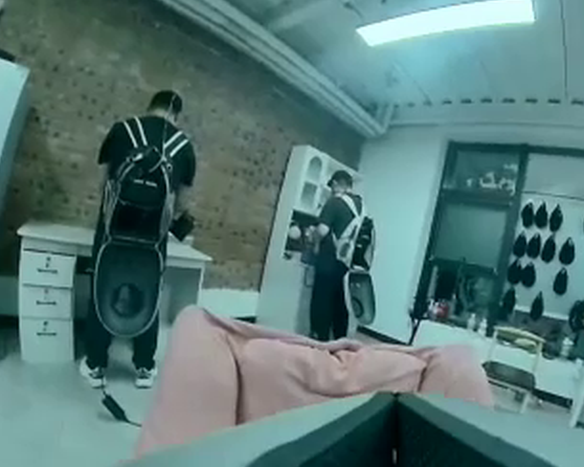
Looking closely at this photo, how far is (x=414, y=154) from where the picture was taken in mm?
3238

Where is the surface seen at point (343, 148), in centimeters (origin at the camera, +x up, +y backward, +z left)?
(111.3, -365.9, -62.9)

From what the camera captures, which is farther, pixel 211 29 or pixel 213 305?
pixel 213 305

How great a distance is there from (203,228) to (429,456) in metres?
2.76

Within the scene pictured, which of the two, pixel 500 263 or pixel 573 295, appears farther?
pixel 500 263

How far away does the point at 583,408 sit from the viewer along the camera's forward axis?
1.25m

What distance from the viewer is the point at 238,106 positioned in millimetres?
2696

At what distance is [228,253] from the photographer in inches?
113.89

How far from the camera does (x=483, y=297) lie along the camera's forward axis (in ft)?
8.48

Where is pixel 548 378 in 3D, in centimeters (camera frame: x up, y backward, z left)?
(-133.4, -170.2, -218.5)

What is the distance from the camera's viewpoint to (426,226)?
305.7 cm

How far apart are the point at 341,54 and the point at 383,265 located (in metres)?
2.37

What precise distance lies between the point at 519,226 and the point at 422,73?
6.416 feet

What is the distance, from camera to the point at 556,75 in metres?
1.63

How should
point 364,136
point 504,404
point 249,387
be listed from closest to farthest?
point 249,387 < point 504,404 < point 364,136

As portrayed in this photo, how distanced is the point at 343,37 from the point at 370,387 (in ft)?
9.38

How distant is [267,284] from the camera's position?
3083mm

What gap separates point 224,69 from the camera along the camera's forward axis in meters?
2.53

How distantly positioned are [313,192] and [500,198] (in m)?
2.11

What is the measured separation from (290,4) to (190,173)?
1.77m

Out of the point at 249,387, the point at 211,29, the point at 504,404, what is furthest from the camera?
the point at 211,29

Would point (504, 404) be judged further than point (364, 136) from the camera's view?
No

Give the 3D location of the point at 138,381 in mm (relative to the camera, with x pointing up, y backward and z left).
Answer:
(-819, -1583, 927)
